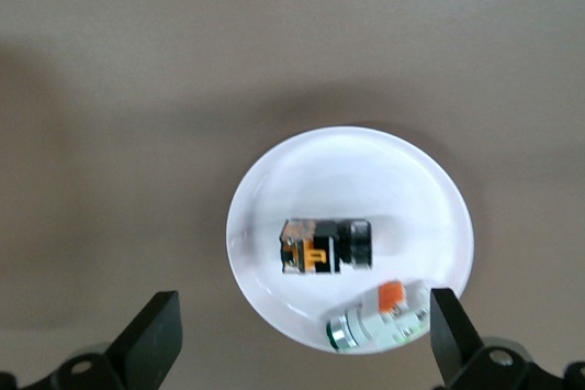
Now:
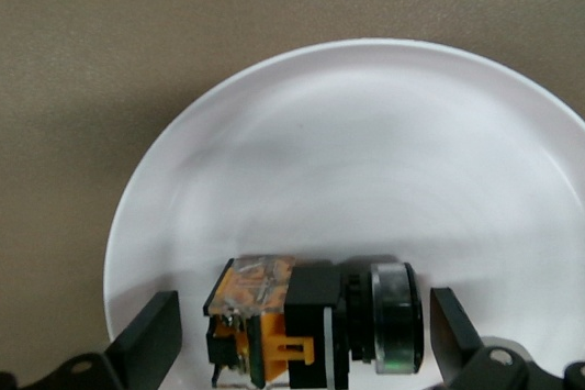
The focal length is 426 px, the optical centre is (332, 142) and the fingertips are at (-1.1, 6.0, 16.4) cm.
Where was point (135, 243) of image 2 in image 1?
[240, 210]
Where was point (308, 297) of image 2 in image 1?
[323, 233]
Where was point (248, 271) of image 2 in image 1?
[296, 225]
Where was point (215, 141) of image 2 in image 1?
[277, 164]
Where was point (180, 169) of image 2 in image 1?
[261, 176]
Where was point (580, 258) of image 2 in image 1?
[446, 225]
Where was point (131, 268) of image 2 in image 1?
[238, 222]
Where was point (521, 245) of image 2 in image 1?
[421, 217]
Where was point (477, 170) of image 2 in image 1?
[399, 181]
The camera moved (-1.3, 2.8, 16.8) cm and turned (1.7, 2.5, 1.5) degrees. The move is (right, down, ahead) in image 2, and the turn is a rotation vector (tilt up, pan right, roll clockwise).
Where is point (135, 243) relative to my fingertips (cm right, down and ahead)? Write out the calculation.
Match in image 1: (240, 210)
Lens distortion: small
With the camera's turn undone = (240, 210) rotated by (-1.7, -2.5, -1.5) degrees = (222, 226)
Parallax in x = 222 - 135 = 87 px
Pixels from centre = 222 - 332 = -110 px
Depth = (focal length × move right - pixels from centre × move ahead) / parallax = (426 × (-1.3) - (-110) × 16.8) / 87 = (-553.8 - (-1848)) / 87 = 1294.2 / 87 = 14.9 cm
Right of the camera = (x - centre x) × depth / focal length = (135 - 332) × 14.9 / 426 = -6.9 cm
Down from the camera = (y - centre y) × depth / focal length = (243 - 142) × 14.9 / 426 = 3.5 cm
Offset = (right, down, depth) - fingertips = (-6.9, 3.5, 14.9) - (-1.1, 6.0, 16.4) = (-5.8, -2.5, -1.5) cm
Would closing now pinch that exact spot? no
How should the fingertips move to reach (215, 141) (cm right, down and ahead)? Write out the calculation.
Match in image 1: (277, 164)
Lens distortion: small
With the camera's turn undone = (277, 164) rotated by (-1.7, -2.5, -1.5) degrees = (259, 179)
Parallax in x = 259 - 215 = 44 px
Pixels from centre = 259 - 332 = -73 px
Depth = (focal length × move right - pixels from centre × move ahead) / parallax = (426 × (-1.3) - (-73) × 16.8) / 44 = (-553.8 - (-1226.4)) / 44 = 672.6 / 44 = 15.3 cm
Right of the camera = (x - centre x) × depth / focal length = (215 - 332) × 15.3 / 426 = -4.2 cm
Down from the camera = (y - centre y) × depth / focal length = (141 - 142) × 15.3 / 426 = 0.0 cm
Offset = (right, down, depth) - fingertips = (-4.2, 0.0, 15.3) - (-1.1, 6.0, 16.4) = (-3.1, -6.0, -1.1) cm
Would closing now pinch that exact spot? no
